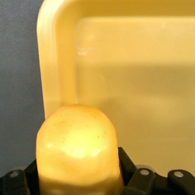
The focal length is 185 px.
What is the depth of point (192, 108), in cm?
18.1
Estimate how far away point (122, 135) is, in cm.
18.6
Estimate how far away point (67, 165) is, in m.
0.096
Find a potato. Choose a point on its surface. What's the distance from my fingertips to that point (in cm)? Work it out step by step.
Where the fingertips would meet: pixel (85, 162), depth: about 16.4 cm
Potato: pixel (78, 153), depth: about 9.6 cm
Ahead = object depth - fingertip depth = 9.6 - 16.4 = -6.8 cm
Right of the fingertips: about 0.1 cm
Down from the fingertips: about -3.0 cm
Total distance = sqrt(ahead^2 + right^2 + down^2) = sqrt((-6.8)^2 + 0.1^2 + (-3.0)^2) = 7.4 cm
